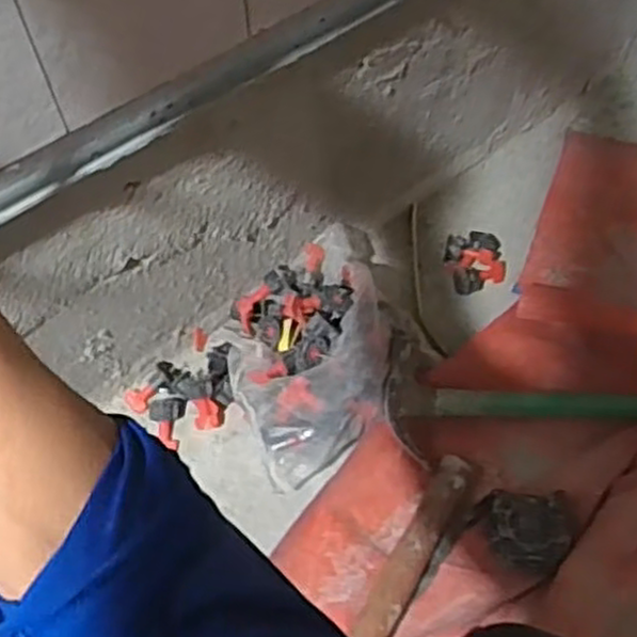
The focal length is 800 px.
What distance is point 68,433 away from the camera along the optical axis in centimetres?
31.6

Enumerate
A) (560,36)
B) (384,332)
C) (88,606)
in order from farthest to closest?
(560,36)
(384,332)
(88,606)

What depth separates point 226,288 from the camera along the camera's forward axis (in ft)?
2.745

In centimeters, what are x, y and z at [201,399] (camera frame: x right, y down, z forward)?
(-12.4, 8.2, 83.6)

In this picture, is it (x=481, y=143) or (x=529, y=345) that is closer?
(x=529, y=345)

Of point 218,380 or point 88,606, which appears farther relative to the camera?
point 218,380

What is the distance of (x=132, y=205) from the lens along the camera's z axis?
2.099ft

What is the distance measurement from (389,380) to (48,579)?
51.8cm

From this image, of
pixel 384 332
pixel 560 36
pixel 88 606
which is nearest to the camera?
pixel 88 606

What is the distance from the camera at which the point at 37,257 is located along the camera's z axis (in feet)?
2.013

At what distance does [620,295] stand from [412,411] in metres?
0.266

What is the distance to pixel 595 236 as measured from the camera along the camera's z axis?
0.932m

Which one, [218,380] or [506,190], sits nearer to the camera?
[218,380]

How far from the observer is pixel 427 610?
0.749 meters

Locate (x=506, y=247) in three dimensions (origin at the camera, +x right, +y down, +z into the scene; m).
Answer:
(0.214, -0.086, 0.930)

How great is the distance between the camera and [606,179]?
0.973 m

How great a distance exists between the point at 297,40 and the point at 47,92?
0.216 metres

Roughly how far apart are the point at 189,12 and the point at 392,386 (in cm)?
42.3

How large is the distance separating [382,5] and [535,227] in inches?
15.27

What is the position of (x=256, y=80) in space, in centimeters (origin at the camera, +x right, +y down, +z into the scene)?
(-5.0, -19.1, 61.9)

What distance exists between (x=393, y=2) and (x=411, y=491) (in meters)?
0.454

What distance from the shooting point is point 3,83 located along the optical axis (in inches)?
18.13

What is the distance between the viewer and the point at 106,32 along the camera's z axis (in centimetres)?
48.1
